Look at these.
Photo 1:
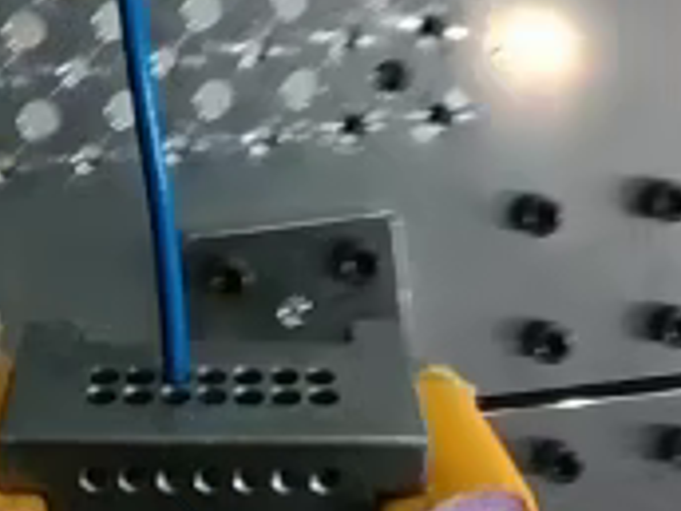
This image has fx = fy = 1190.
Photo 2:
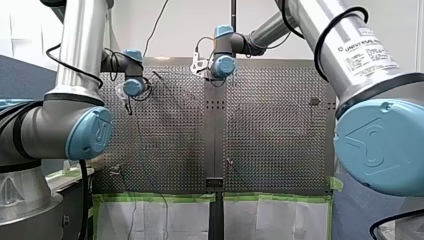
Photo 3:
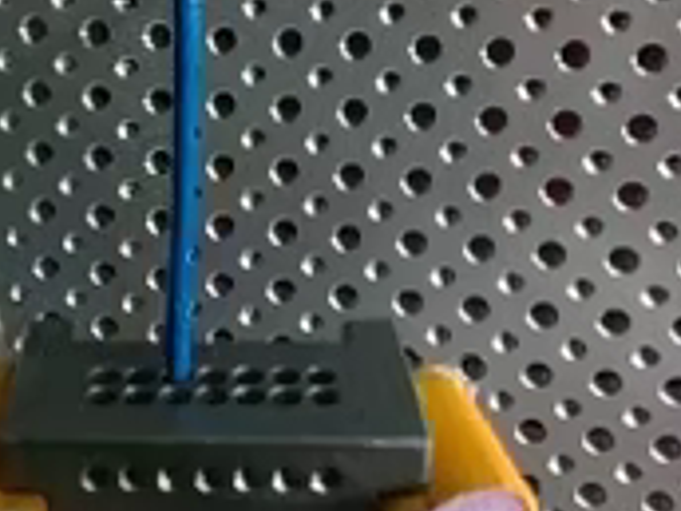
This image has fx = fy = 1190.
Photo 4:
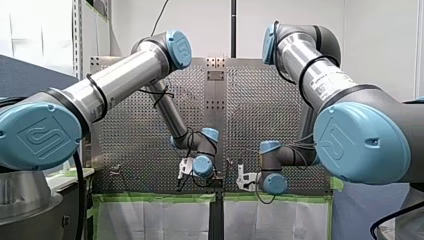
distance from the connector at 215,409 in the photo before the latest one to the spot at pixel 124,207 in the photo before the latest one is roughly 270 mm
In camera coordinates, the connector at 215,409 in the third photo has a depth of 115 mm.
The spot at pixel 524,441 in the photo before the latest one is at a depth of 391 mm.
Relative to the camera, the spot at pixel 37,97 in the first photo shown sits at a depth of 258 mm.
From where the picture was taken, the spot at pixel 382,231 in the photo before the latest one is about 369 mm away.
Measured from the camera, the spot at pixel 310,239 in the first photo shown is 270 mm away.
